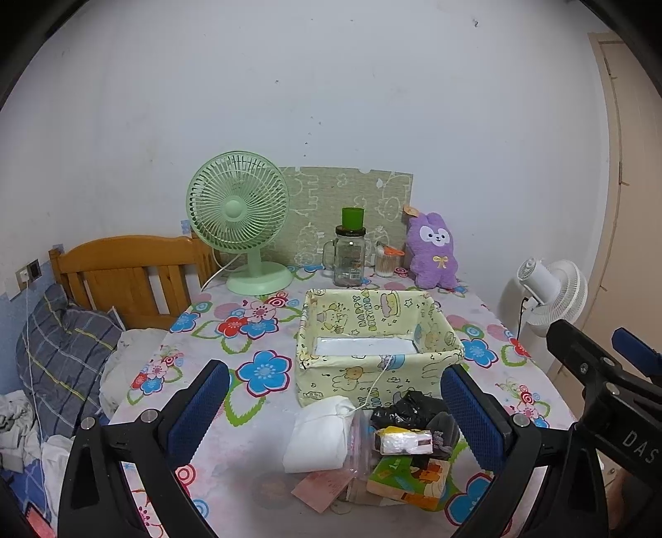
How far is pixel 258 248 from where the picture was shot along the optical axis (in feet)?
1.73

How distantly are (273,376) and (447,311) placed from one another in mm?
394

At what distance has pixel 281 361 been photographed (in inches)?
15.13

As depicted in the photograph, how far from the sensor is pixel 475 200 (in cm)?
67.3

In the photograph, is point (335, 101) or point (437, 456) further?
point (335, 101)

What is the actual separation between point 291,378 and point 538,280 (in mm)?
768

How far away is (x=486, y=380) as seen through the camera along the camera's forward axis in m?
0.34

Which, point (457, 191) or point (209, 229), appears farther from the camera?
point (457, 191)

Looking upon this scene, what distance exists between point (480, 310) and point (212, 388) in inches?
23.47

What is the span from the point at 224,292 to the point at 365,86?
0.65 meters

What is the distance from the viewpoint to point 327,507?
0.18 m

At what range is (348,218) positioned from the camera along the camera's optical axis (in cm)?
56.4

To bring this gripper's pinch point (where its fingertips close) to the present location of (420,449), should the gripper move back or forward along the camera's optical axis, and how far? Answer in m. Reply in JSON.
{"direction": "forward", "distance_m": 0.057}

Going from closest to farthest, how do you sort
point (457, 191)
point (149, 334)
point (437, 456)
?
point (437, 456)
point (149, 334)
point (457, 191)

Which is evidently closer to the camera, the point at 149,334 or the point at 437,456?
the point at 437,456

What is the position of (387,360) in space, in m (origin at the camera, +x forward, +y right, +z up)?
(0.255, 0.056, -0.074)

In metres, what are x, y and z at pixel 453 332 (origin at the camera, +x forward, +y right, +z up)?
(0.295, 0.151, -0.054)

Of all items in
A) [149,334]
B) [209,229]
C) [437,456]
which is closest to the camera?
[437,456]

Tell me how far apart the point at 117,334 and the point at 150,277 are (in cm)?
25.0

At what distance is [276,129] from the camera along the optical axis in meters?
0.57

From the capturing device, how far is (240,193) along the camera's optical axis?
16.86 inches

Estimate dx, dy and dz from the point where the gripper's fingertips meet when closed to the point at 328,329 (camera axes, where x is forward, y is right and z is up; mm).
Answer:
(279, -8, -30)

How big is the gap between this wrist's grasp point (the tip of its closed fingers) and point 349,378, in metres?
0.15

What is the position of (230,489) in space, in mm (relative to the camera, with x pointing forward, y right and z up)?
(189, -108, -211)

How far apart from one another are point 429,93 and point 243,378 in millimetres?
814

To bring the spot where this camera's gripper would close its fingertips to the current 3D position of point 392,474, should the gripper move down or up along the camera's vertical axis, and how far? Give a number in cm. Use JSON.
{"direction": "down", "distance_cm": 13.8}

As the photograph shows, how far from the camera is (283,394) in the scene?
323mm
